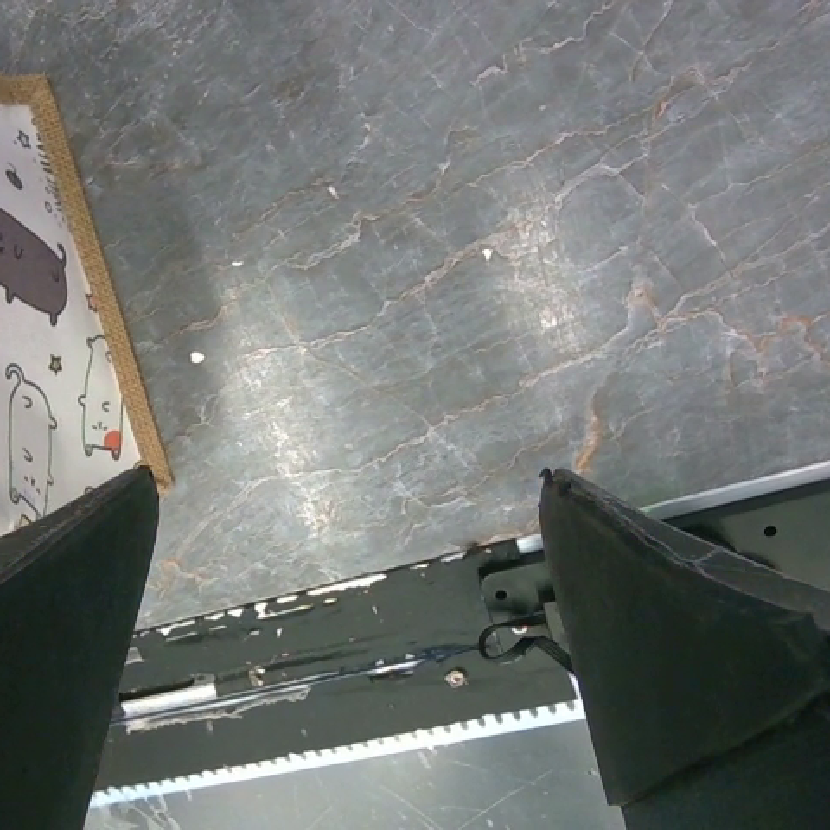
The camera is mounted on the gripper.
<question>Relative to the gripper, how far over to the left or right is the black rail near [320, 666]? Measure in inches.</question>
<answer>0.7 in left</answer>
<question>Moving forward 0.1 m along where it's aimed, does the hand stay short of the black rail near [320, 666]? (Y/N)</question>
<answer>N</answer>
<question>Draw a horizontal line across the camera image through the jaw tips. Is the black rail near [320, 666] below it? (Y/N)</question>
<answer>Y</answer>
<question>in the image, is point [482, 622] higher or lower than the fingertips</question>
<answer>lower</answer>
